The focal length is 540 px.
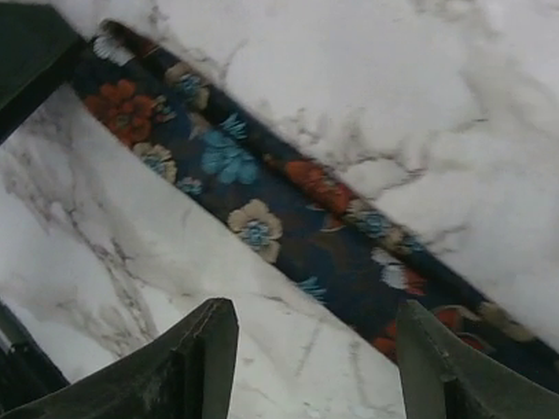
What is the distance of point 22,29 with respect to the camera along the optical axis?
0.177 meters

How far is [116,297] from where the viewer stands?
289mm

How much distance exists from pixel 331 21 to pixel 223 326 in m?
0.121

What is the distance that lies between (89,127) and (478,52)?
0.197 meters

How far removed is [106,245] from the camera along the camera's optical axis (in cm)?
28.8

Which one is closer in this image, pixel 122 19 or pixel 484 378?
pixel 484 378

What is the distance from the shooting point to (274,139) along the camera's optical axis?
212mm

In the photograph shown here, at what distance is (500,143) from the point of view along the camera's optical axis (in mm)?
164

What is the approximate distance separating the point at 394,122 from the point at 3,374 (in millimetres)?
309

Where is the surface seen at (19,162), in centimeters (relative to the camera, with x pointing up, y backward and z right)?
(2.6, -32.7, -14.9)

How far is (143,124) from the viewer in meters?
0.227

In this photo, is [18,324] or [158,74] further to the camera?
[18,324]

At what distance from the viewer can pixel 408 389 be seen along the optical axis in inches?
4.54

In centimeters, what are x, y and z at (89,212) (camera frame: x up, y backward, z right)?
(-0.2, -29.3, -9.9)

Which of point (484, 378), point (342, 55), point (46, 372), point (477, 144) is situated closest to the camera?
point (484, 378)

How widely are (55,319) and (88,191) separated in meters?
0.087

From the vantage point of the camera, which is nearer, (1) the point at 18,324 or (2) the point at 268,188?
(2) the point at 268,188

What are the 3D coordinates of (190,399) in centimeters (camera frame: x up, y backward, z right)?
(-3.6, -10.2, -1.7)

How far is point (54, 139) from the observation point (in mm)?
304

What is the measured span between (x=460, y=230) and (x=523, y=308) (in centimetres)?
3.2

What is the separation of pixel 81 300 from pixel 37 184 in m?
0.070

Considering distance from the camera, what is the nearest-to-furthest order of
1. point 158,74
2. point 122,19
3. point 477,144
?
1. point 477,144
2. point 158,74
3. point 122,19

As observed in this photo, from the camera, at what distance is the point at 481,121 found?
0.550 ft
